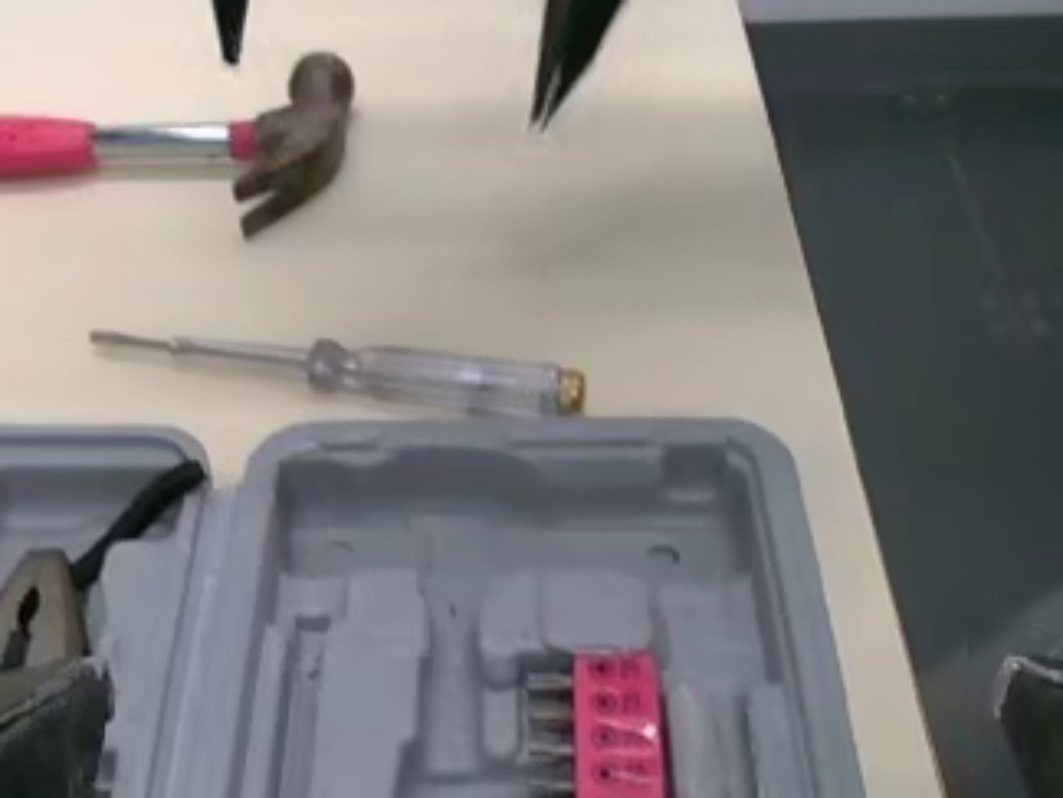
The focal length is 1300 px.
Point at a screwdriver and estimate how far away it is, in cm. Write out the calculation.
Pixel: (342, 366)
Opposite edges: (92, 342), (582, 395)
Size in the image = √((582 - 92)² + (395 - 342)²) = 493 px
Actual size ≈ 13.0 cm
Distance from the camera = focal length · actual size / size in the image = 1300 · 13.0 / 493 = 34.3 cm
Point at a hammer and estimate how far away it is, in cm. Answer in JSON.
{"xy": [60, 136], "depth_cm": 38.3}
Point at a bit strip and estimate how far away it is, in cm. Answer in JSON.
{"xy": [621, 779], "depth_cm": 23.2}
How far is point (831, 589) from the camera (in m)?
0.275
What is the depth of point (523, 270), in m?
0.349
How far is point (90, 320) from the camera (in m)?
0.346
